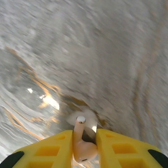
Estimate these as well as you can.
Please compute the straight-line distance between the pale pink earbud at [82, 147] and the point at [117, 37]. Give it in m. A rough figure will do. 0.07m.
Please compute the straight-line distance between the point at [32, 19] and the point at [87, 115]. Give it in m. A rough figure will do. 0.07m.
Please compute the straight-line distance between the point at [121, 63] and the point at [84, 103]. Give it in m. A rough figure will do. 0.03m.
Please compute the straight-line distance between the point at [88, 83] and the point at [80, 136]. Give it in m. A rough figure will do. 0.04m.
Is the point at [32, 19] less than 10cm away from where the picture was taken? Yes.
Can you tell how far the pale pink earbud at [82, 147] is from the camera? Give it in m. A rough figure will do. 0.09m.
